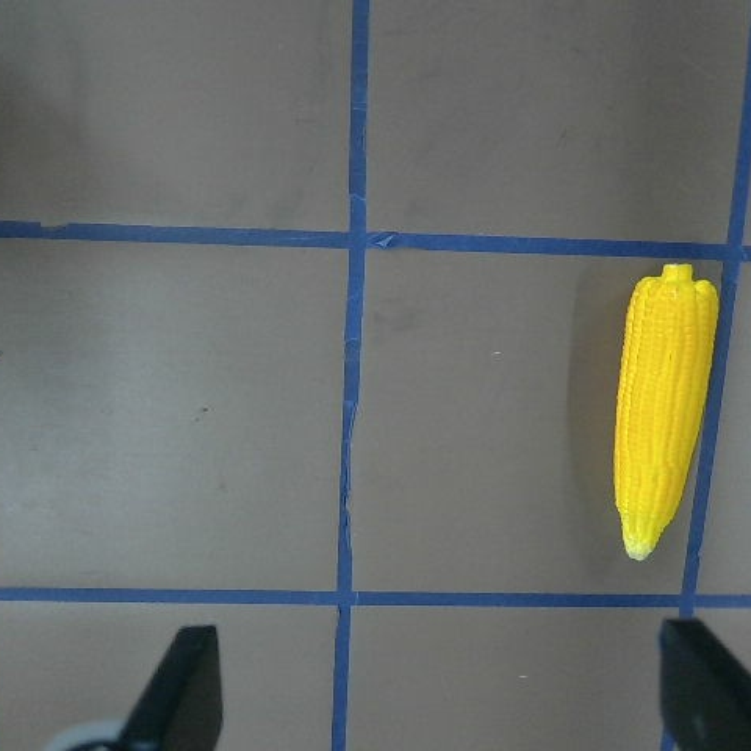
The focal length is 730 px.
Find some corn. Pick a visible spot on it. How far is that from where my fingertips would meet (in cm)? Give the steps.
Where the fingertips would meet: at (436, 639), depth ≈ 16.0 cm
Corn: at (671, 309), depth ≈ 41.5 cm
Ahead = object depth − fingertip depth = 41.5 − 16.0 = 25.5 cm
Right of the fingertips ≈ 15.4 cm
Down from the fingertips ≈ -9.7 cm
Straight-line distance = √(ahead² + right² + down²) = √(25.5² + 15.4² + (-9.7)²) = 31.3 cm
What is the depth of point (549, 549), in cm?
49.4
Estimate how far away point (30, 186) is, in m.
0.431
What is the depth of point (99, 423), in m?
0.462
